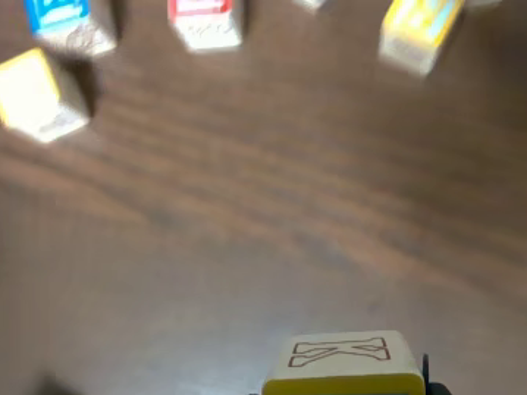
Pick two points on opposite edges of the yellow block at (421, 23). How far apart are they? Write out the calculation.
True size ≈ 3.3 cm
Opposite edges: (383, 23), (452, 23)
Size in pixels = 452 − 383 = 69 px
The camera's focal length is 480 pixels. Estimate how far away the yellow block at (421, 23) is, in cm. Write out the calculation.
Distance from the camera = focal length × true size / size in pixels = 480 × 3.3 / 69 = 23.0 cm
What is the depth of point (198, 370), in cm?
24.9
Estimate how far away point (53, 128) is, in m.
0.250
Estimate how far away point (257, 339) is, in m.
0.249
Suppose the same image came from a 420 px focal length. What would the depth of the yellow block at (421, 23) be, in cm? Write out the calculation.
Distance from the camera = focal length × true size / size in pixels = 420 × 3.3 / 69 = 20.1 cm
